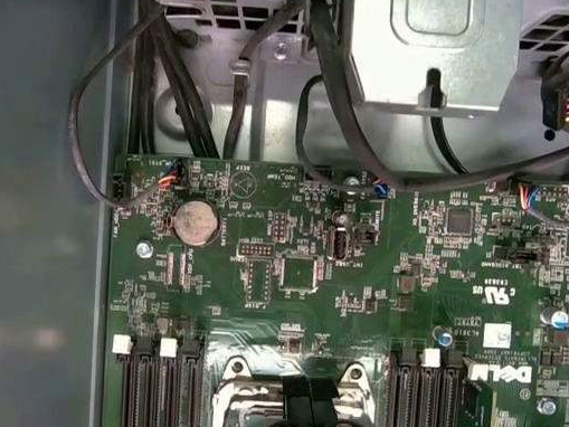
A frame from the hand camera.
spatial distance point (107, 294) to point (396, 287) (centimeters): 13.6
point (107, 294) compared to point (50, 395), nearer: point (50, 395)
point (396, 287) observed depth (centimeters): 20.8
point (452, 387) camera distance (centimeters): 20.1
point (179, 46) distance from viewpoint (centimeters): 22.3
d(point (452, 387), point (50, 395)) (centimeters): 17.0
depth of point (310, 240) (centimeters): 20.7
